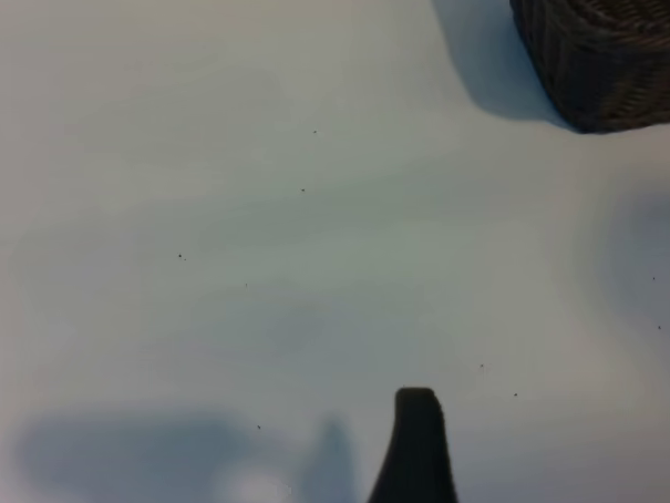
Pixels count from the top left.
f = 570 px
**Quick sanity check: the basket at (605,48) more than 10 centimeters out from the camera? (yes/no)**
Yes

**Quick sanity check: the spot at pixel (537,285) more than 40 centimeters out from the camera? (yes/no)**
No

**Quick sanity check: the spot at pixel (474,420) more than 10 centimeters out from the camera? (yes/no)**
Yes

**Quick sanity check: the spot at pixel (322,100) more than 40 centimeters out from the camera? (yes/no)**
No

**Quick sanity check: the spot at pixel (425,167) more than 72 centimeters out from the camera? (yes/no)**
No

**Quick sanity check: the spot at pixel (153,301) more than 37 centimeters out from the camera? (yes/no)**
No

**what is distance of the spot at pixel (550,70) to the camera
Answer in a sentence.**
The z-distance from the camera to the spot at pixel (550,70) is 28 centimeters.

